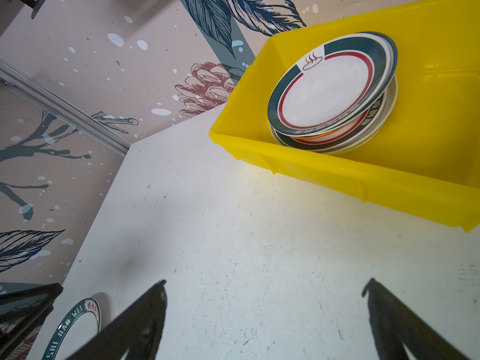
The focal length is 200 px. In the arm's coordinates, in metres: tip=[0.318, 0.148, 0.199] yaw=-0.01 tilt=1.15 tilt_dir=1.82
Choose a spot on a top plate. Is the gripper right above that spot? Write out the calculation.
Top plate: pixel (333, 83)
Going straight down, the gripper lands at: (345, 312)
Offset right in the picture ≈ 0.056 m (measured in the arm's xy plane; from this camera angle, the point appears left of the landing spot)
Offset up in the picture ≈ 0.274 m
Picture right, in the arm's axes = (cos(yaw), sin(yaw)) = (cos(-0.01), sin(-0.01)) = (1.000, -0.010)
Picture up, in the arm's axes = (-sin(yaw), cos(yaw)) = (0.010, 1.000)
Move = offset right · picture right + offset up · picture up = 0.056 · (1.000, -0.010) + 0.274 · (0.010, 1.000) = (0.059, 0.273) m
Target = tip + move = (0.318, 0.148) + (0.059, 0.273) = (0.377, 0.421) m
Length of the move = √(0.059² + 0.273²) = 0.279 m
Lined up (within 0.02 m)? 0.279 ≥ 0.02, so no
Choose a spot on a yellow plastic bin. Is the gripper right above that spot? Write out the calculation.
Yellow plastic bin: pixel (445, 183)
Going straight down, the gripper lands at: (345, 312)
Offset right in the picture ≈ 0.110 m
Offset up in the picture ≈ 0.071 m
Picture right, in the arm's axes = (cos(yaw), sin(yaw)) = (cos(-0.01), sin(-0.01)) = (1.000, -0.010)
Picture up, in the arm's axes = (-sin(yaw), cos(yaw)) = (0.010, 1.000)
Move = offset right · picture right + offset up · picture up = 0.110 · (1.000, -0.010) + 0.071 · (0.010, 1.000) = (0.111, 0.070) m
Target = tip + move = (0.318, 0.148) + (0.111, 0.070) = (0.429, 0.218) m
Length of the move = √(0.111² + 0.070²) = 0.131 m
Lined up (within 0.02 m)? 0.131 ≥ 0.02, so no
